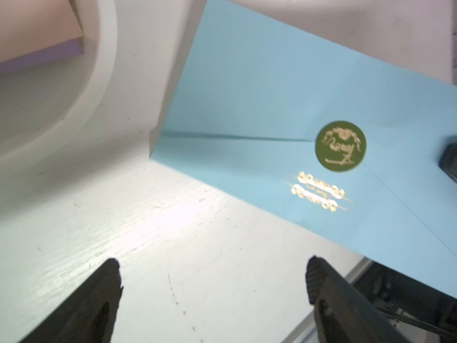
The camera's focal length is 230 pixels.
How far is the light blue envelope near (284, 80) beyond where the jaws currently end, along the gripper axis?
8.6 cm
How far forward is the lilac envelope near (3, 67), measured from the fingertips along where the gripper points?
5.2 cm
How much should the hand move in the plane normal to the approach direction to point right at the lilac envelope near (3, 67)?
left: 10.5 cm; up: 6.8 cm
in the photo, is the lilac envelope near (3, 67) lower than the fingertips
no
